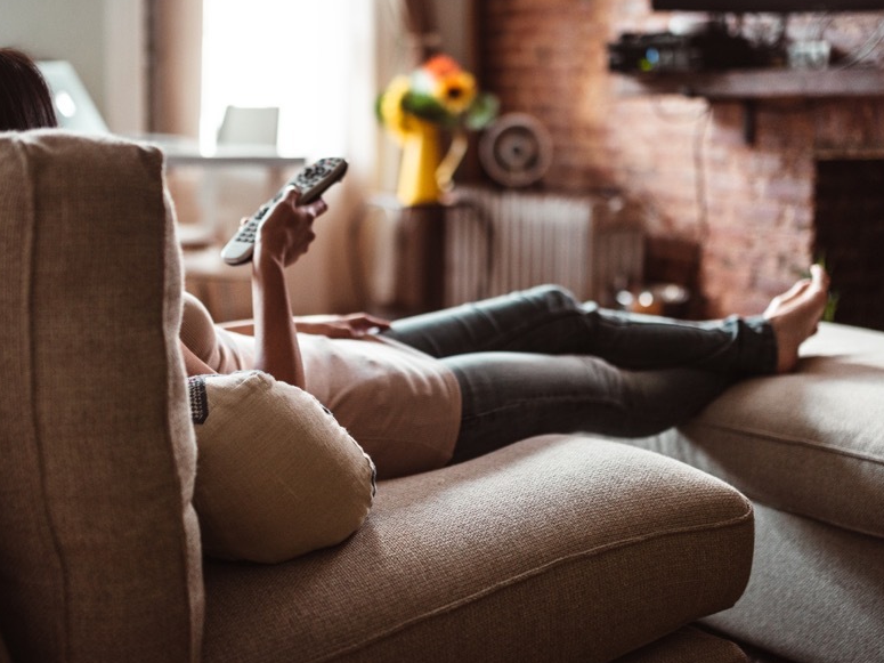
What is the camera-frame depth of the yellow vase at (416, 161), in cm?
480.9
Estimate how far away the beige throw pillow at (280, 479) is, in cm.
127.4
